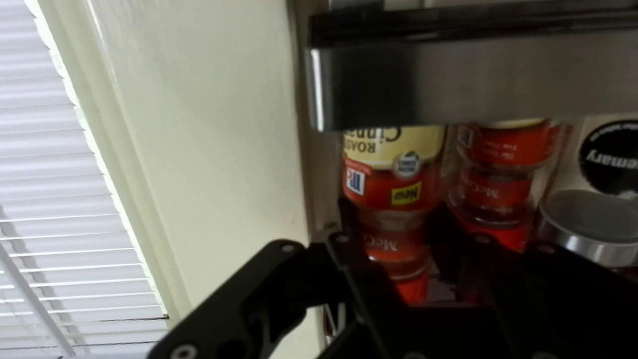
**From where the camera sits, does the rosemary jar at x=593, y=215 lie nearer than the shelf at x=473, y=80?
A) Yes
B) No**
B

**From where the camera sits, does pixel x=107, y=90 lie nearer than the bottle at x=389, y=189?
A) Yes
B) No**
B

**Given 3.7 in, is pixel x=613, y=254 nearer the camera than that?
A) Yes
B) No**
B

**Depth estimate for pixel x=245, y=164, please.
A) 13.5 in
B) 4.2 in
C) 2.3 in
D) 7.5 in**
D

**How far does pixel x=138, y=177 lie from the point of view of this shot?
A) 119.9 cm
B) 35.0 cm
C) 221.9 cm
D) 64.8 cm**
B

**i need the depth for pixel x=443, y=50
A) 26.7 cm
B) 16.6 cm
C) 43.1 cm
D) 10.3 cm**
D

